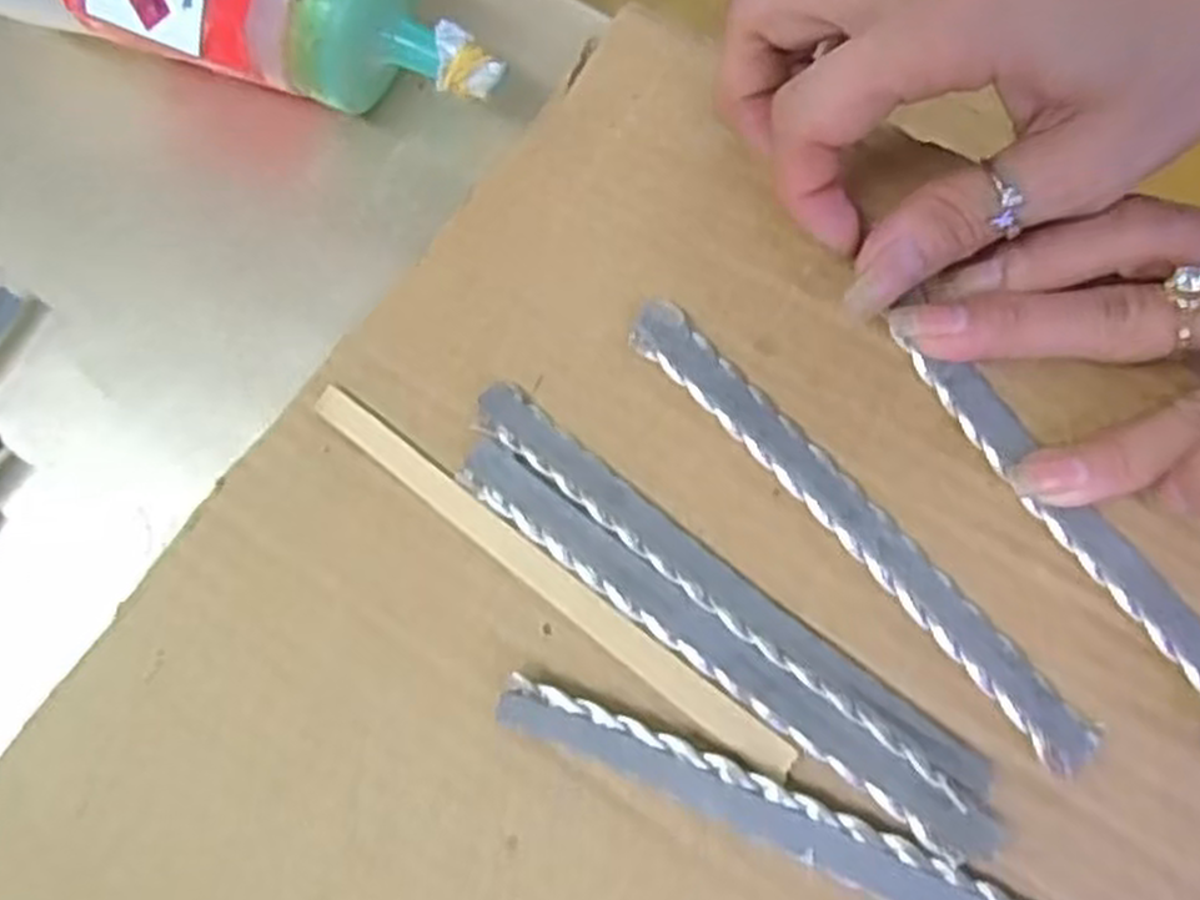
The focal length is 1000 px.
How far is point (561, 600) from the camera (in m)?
0.223
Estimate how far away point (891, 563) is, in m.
0.226
